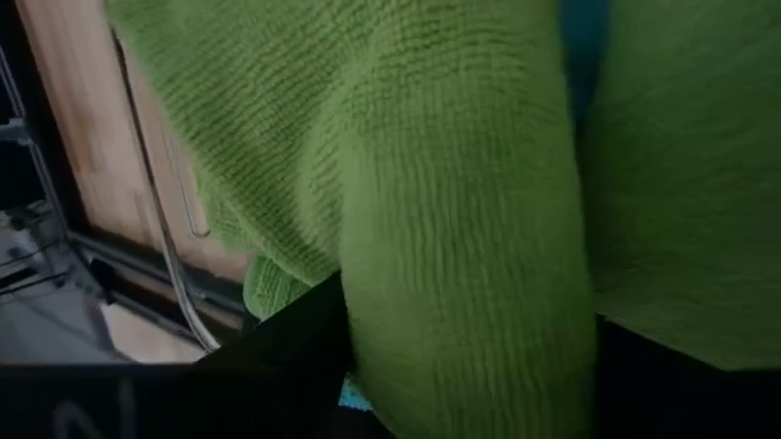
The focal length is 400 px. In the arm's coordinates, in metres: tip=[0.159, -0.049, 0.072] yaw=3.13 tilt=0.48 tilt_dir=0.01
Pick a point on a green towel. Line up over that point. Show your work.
Green towel: pixel (464, 220)
Spot straight below the gripper: (429, 292)
Error right in the image ≈ 0.017 m
Error up in the image ≈ 0.032 m
Image right, in the arm's axes = (cos(yaw), sin(yaw)) = (cos(3.13), sin(3.13)) = (-1.000, 0.012)
Image up, in the arm's axes = (-sin(yaw), cos(yaw)) = (-0.012, -1.000)
Move = error right * image right + error up * image up = 0.017 * (-1.000, 0.012) + 0.032 * (-0.012, -1.000) = (-0.017, -0.032) m
New position = tip + move = (0.159, -0.049) + (-0.017, -0.032) = (0.142, -0.081) m
Length of the move = sqrt((-0.017)^2 + (-0.032)^2) = 0.036 m
Lined up already (within 0.02 m)? 0.036 >= 0.02, so no
